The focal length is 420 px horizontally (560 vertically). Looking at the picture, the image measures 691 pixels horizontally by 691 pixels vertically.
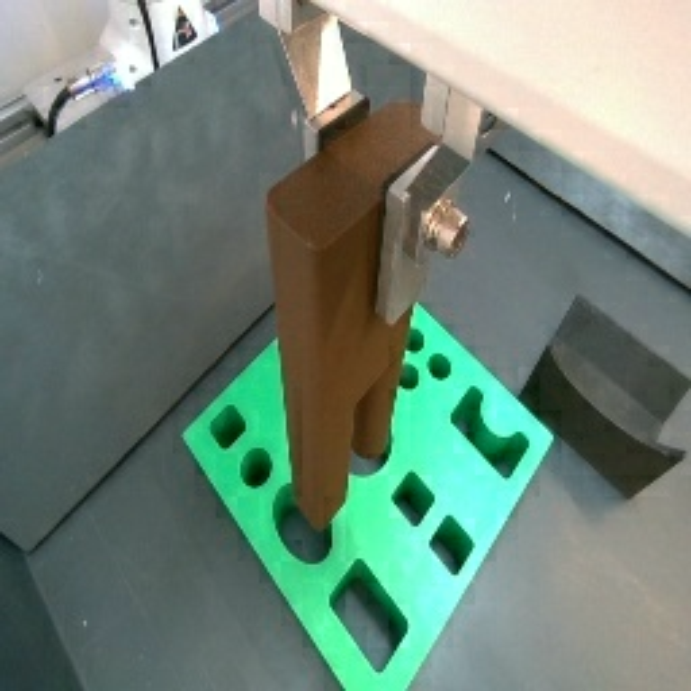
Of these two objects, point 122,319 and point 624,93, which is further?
point 122,319

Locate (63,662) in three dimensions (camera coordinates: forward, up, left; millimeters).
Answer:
(338, -191, 221)

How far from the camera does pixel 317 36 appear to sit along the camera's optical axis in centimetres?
12.7

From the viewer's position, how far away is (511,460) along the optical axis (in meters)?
0.393

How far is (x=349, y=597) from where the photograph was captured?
0.358m

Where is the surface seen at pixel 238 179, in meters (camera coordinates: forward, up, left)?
(0.454, 0.137, 0.106)

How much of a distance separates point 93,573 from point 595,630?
17.11 inches

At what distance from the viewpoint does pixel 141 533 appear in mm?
386

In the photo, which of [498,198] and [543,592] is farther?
[498,198]

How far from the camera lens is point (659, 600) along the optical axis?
36.1 cm

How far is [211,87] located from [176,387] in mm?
234

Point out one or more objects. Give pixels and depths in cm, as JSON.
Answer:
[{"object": "green board", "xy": [406, 581], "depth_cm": 32.1}]

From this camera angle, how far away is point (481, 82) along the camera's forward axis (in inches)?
2.95

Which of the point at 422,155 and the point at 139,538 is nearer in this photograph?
the point at 422,155

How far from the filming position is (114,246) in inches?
15.49

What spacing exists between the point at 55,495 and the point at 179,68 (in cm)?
32.6

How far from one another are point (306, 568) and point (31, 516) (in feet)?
0.834

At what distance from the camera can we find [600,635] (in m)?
0.350
